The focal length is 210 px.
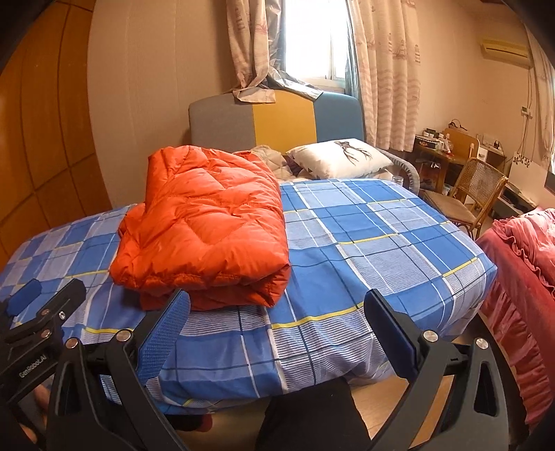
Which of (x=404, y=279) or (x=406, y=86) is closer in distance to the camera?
(x=404, y=279)

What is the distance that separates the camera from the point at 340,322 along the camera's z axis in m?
0.268

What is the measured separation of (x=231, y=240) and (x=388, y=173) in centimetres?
117.0

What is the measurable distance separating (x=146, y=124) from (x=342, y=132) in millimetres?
1423

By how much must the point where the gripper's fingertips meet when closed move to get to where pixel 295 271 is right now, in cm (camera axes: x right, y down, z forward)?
(2.9, 3.2, 23.1)

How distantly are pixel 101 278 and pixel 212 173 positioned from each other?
314 mm

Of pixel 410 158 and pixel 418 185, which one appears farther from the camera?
pixel 410 158

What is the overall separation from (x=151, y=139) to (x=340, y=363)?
173.3cm

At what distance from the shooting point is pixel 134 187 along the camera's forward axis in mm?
1462

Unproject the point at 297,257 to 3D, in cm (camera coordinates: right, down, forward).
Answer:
(3.6, 4.8, 39.4)

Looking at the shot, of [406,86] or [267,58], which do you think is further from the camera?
[406,86]

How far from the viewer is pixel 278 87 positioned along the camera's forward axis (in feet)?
3.755

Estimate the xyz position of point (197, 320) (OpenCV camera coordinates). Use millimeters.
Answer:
(-115, 127, 269)

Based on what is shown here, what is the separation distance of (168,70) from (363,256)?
1662mm

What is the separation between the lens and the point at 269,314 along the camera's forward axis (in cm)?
28.5

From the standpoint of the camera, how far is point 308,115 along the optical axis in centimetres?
118.6

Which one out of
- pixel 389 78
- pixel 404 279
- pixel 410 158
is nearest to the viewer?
pixel 404 279

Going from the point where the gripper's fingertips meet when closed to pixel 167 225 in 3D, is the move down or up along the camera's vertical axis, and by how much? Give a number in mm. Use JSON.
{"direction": "up", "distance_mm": 44}

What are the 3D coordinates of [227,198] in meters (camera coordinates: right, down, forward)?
(-0.070, -0.046, 0.286)

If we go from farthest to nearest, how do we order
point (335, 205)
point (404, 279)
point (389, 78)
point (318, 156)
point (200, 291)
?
point (389, 78) → point (318, 156) → point (335, 205) → point (404, 279) → point (200, 291)

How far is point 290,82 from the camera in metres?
1.158

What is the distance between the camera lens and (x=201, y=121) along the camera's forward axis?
107.0 centimetres

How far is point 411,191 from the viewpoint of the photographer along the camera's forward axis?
100.2cm

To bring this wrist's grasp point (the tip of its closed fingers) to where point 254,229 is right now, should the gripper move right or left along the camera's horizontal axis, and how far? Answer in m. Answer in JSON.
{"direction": "left", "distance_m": 0.029}

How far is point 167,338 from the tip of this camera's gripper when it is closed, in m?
0.073

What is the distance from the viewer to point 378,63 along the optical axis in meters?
1.060

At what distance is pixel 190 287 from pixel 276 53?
5.158 ft
